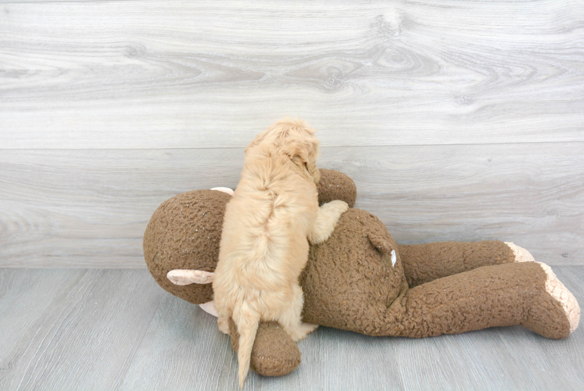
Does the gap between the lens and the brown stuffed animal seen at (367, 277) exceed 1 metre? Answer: nope
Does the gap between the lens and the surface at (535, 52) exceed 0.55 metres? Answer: yep
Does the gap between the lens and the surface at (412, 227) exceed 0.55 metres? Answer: yep
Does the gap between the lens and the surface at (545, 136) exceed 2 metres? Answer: nope
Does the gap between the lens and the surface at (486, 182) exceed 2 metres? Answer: nope
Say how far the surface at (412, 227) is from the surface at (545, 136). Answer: Straight line: 11.2 inches.
